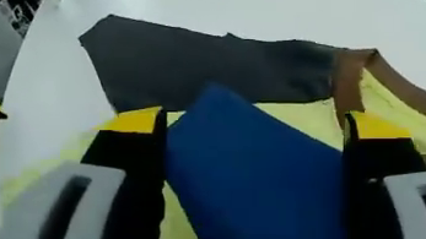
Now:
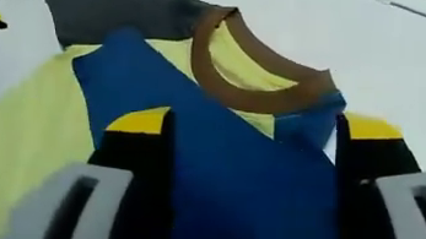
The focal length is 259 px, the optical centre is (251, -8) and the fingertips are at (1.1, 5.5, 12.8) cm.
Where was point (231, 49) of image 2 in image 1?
[394, 106]
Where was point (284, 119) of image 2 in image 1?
out of view
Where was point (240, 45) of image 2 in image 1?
[400, 98]
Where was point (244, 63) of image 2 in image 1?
[416, 119]
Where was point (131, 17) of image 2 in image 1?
[215, 70]
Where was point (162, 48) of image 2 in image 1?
[287, 115]
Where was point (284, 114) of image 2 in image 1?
out of view
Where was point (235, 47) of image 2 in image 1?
[396, 101]
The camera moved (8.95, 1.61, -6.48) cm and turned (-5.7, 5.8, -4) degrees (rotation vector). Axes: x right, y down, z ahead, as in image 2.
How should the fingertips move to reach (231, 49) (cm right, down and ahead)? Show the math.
Same point in image 1: (394, 106)
Lens distortion: too large to triangulate
Estimated depth ≈ 21.7 cm
Right of the camera = (x - centre x) * depth / focal length = (231 - 251) * 21.7 / 259 = -1.7 cm
Down from the camera = (y - centre y) * depth / focal length = (49 - (-8)) * 21.7 / 259 = 4.8 cm
From the fingertips = (right, down, depth) - fingertips = (-1.7, 4.8, 21.7) - (1.1, 5.5, 12.8) = (-2.8, -0.7, 8.9) cm
Between the fingers? no
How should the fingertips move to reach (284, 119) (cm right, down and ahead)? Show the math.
Same point in image 1: out of view, so can't triangulate
Estimated depth ≈ 15.3 cm
Right of the camera ≈ 2.1 cm
Down from the camera ≈ 8.2 cm
From the fingertips = (right, down, depth) - fingertips = (2.1, 8.2, 15.3) - (1.1, 5.5, 12.8) = (1.0, 2.7, 2.5) cm
Between the fingers? no
